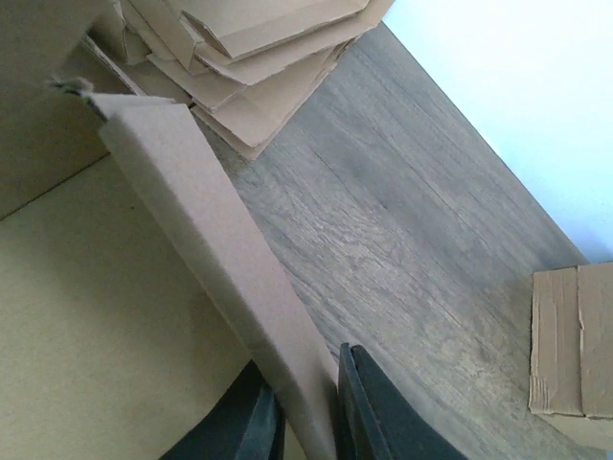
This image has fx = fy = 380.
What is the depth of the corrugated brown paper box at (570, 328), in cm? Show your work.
Actual size ≈ 19.3 cm
Endpoints: (570, 267), (570, 437)
Apparent size = 437 − 267 = 170 px
Depth = focal length × actual size / apparent size = 380 × 19.3 / 170 = 43.1 cm
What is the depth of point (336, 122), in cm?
37.0
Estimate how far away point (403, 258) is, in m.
0.365
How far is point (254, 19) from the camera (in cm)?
32.0
